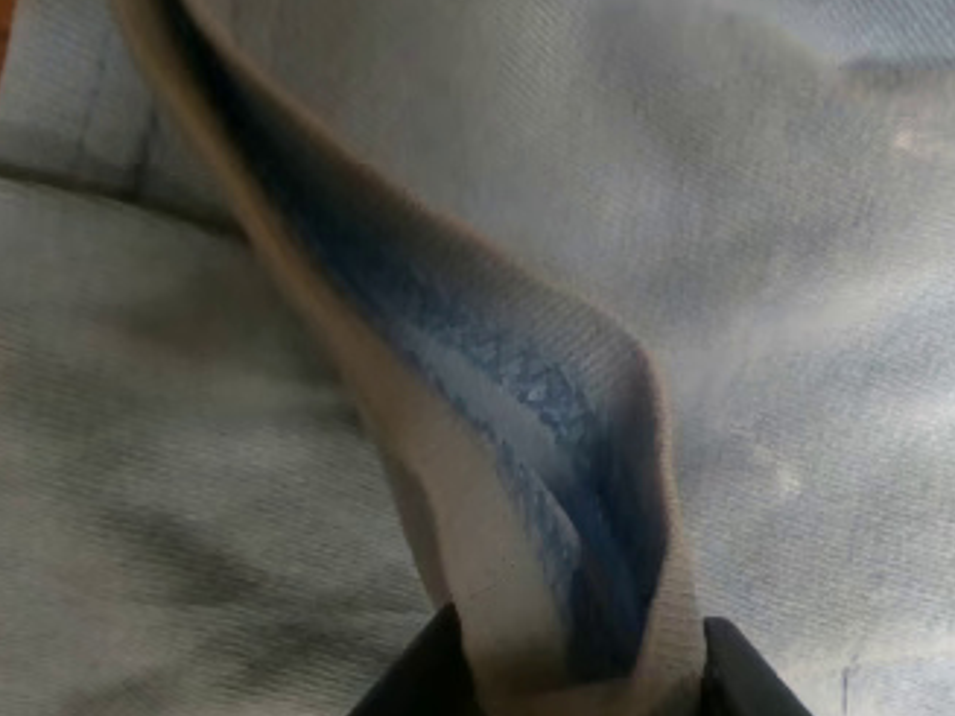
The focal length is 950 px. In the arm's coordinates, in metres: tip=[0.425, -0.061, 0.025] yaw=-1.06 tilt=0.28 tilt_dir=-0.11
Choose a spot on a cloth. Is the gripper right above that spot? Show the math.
Cloth: pixel (839, 109)
Spot straight below the gripper: (574, 622)
Gap right in the picture ≈ 0.035 m
Gap up in the picture ≈ 0.054 m
Picture right, in the arm's axes = (cos(yaw), sin(yaw)) = (cos(-1.06), sin(-1.06)) = (0.489, -0.872)
Picture up, in the arm's axes = (-sin(yaw), cos(yaw)) = (0.872, 0.489)
Move = gap right × picture right + gap up × picture up = 0.035 × (0.489, -0.872) + 0.054 × (0.872, 0.489) = (0.064, -0.004) m
Goal = tip + move = (0.425, -0.061) + (0.064, -0.004) = (0.489, -0.065) m
Length of the move = √(0.064² + (-0.004)²) = 0.064 m
Lined up (within 0.02 m)? 0.064 ≥ 0.02, so no
